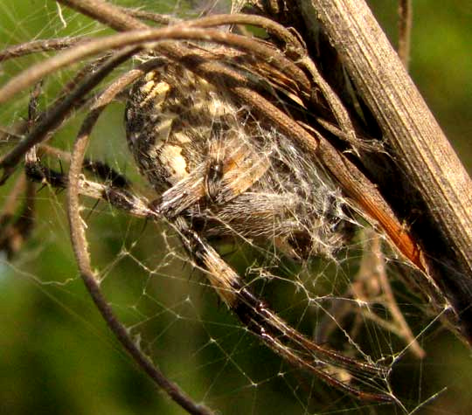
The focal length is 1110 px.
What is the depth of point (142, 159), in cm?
7.6
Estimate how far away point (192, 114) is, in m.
0.073
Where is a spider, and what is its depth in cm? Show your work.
Position in the image: (227, 198)
Endpoints: (133, 86), (392, 400)
Apparent size = √((392 - 133)² + (400 - 86)²) = 407 px
True size ≈ 2.7 cm
Depth = focal length · true size / apparent size = 1110 · 2.7 / 407 = 7.4 cm
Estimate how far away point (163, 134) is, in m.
0.074
